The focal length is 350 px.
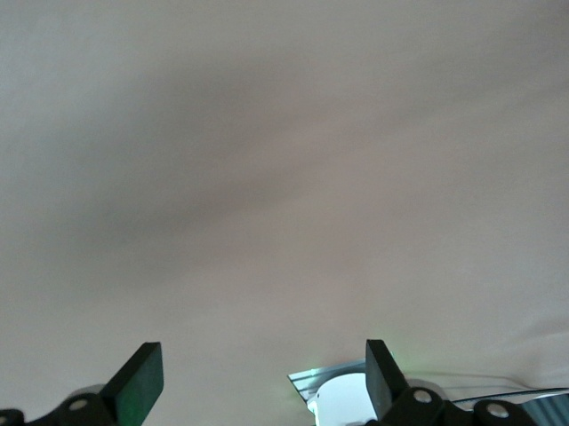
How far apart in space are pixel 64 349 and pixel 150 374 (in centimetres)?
56.5

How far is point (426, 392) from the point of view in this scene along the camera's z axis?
10.4 centimetres

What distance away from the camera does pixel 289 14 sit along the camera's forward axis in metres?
0.308

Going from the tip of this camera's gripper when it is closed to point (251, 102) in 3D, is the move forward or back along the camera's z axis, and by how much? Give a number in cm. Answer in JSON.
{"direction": "forward", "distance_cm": 18.7}

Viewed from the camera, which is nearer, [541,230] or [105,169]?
[105,169]

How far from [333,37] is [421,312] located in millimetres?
418

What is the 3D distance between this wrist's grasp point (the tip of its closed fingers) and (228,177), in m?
0.265

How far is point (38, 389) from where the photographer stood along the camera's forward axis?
2.100 feet

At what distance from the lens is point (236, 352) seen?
0.586 m

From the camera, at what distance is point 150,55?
0.325 meters

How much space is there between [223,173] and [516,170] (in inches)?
13.39

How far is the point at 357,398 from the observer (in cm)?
58.9

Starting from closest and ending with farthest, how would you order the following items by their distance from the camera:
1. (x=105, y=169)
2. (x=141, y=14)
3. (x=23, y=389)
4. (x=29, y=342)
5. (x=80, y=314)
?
(x=141, y=14), (x=105, y=169), (x=80, y=314), (x=29, y=342), (x=23, y=389)

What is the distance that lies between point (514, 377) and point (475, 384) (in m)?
0.071

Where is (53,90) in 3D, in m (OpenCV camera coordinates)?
(-0.234, -0.126, 0.342)

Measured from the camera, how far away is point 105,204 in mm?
418

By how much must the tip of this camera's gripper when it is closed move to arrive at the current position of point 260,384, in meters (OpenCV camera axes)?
(-0.041, 0.253, 0.478)

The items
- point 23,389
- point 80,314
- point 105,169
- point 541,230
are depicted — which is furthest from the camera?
point 23,389

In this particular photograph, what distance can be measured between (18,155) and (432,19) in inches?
17.79

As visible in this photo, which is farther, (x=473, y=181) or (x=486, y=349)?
(x=486, y=349)

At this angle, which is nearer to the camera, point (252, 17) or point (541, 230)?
point (252, 17)

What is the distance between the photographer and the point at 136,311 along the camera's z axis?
1.718 feet

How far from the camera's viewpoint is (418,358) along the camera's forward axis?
1.973 ft

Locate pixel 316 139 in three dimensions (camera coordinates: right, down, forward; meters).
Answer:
(0.032, -0.084, 0.375)

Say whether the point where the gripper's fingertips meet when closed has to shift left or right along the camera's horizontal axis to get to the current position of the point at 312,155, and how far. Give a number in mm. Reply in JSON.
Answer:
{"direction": "right", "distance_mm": 38}

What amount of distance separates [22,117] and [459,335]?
67.3 centimetres

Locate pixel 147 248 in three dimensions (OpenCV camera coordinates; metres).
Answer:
(-0.186, 0.043, 0.457)
